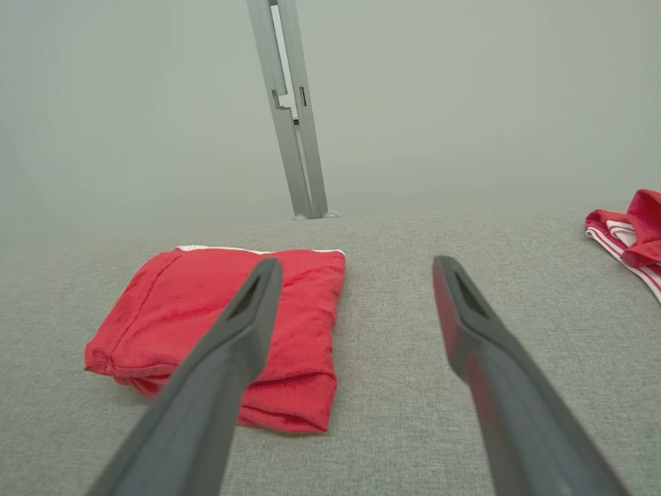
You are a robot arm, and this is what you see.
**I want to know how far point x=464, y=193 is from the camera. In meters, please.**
0.76

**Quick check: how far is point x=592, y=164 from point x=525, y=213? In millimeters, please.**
388

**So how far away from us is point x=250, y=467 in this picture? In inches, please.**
9

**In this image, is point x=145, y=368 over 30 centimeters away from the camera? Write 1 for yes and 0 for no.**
0

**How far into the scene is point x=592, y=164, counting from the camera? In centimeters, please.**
69

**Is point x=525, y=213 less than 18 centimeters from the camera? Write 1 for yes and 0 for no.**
0

